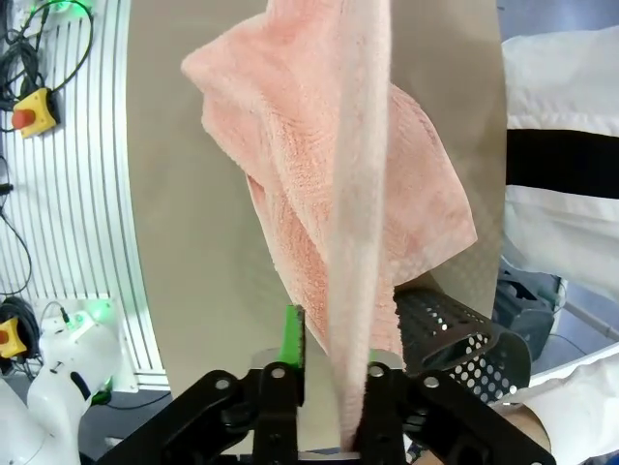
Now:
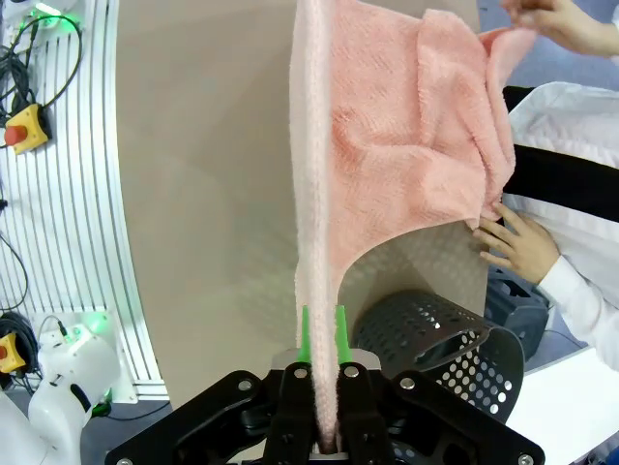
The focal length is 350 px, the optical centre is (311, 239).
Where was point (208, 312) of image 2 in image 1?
[213, 304]
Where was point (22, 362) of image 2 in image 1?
[23, 348]
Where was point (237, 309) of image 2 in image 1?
[242, 302]
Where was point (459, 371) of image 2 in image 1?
[465, 373]
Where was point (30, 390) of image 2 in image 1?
[30, 376]
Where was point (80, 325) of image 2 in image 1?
[83, 313]
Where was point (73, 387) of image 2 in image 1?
[73, 374]
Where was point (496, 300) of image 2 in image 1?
[503, 302]
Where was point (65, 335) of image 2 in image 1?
[67, 322]
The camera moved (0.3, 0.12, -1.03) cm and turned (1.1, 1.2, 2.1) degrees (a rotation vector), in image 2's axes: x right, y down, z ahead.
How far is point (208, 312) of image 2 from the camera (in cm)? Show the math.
Match in image 1: (213, 304)
Lens distortion: small
Without the rotation = (213, 304) rotated by (-1.1, -1.2, -2.1) degrees = (207, 315)
Disparity in y = 315 - 312 = 3 px, too small to triangulate
Depth ~ 53.1 cm
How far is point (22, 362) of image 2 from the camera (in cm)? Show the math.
Match in image 1: (23, 348)
Lens distortion: too large to triangulate
Depth ~ 58.9 cm
